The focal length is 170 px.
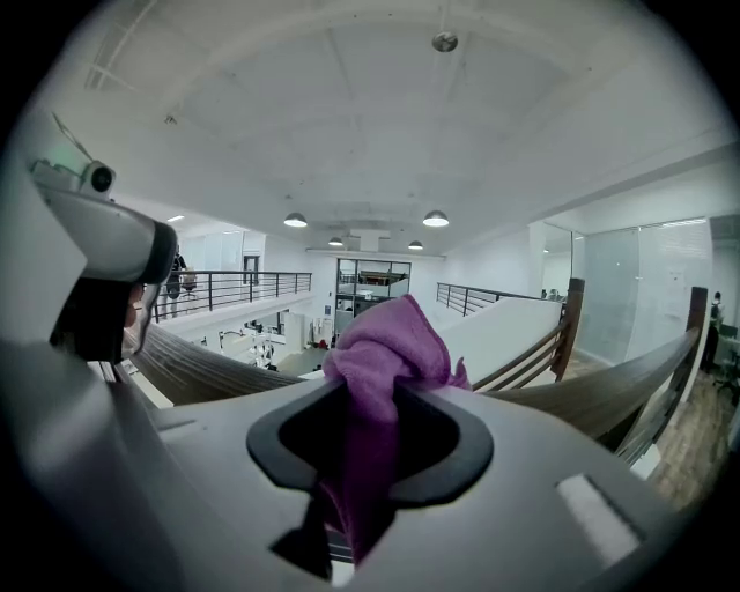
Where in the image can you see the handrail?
(198, 370)

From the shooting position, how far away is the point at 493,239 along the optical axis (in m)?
3.471

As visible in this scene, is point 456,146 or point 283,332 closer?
point 456,146

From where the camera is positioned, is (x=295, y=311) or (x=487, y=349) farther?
(x=295, y=311)

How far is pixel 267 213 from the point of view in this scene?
4.283 metres

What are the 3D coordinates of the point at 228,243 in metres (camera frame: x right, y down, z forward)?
(-5.175, -1.691, 4.966)

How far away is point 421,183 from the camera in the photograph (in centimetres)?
376.8

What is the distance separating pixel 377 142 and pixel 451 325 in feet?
11.085

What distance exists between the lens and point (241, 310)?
374.8cm

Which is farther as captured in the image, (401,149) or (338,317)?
(338,317)

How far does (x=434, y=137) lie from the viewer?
7.711ft

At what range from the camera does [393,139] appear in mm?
2559

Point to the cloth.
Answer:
[385,346]

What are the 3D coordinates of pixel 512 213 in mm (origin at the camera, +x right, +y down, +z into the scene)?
(2306, -1302, 2309)

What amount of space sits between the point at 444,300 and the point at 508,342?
16.871 ft

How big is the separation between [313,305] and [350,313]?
185.3 centimetres

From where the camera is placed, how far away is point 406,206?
499.4cm

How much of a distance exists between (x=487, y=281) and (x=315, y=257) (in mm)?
7134

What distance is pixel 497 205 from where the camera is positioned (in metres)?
2.722
